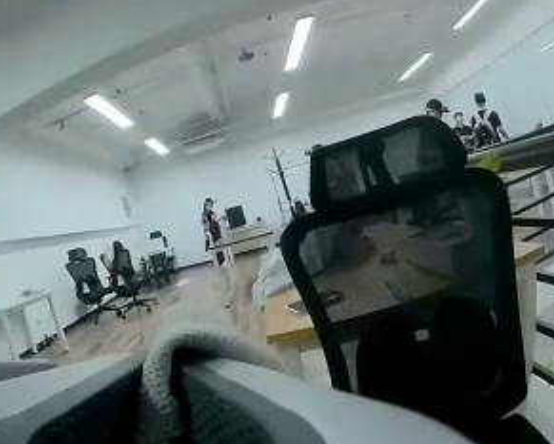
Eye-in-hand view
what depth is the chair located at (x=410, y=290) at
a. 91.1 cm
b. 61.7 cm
b. 61.7 cm
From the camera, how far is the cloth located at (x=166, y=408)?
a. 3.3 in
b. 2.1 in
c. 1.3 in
a. 3.3 in
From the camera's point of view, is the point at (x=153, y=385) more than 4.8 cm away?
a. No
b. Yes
b. Yes
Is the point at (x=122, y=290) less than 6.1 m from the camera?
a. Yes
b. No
a. Yes
